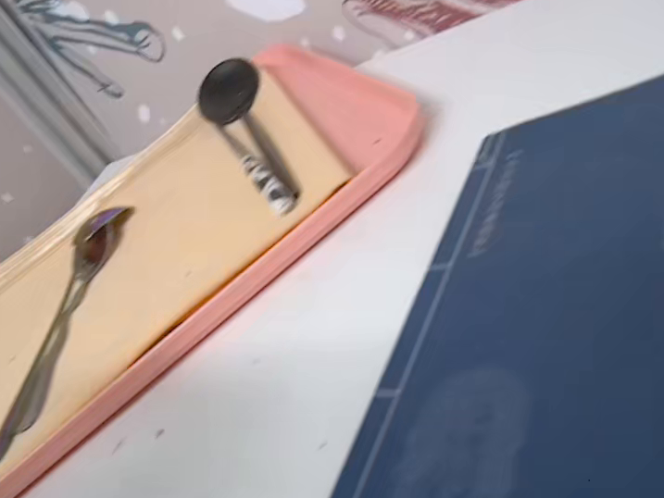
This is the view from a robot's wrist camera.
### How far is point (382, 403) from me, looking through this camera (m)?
approximately 0.167 metres

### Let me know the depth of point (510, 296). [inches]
approximately 6.5 inches

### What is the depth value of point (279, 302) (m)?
approximately 0.248 metres

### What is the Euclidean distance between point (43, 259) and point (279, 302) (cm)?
approximately 18.2 centimetres

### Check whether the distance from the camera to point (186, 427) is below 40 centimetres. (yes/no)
yes

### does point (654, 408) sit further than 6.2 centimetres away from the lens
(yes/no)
yes

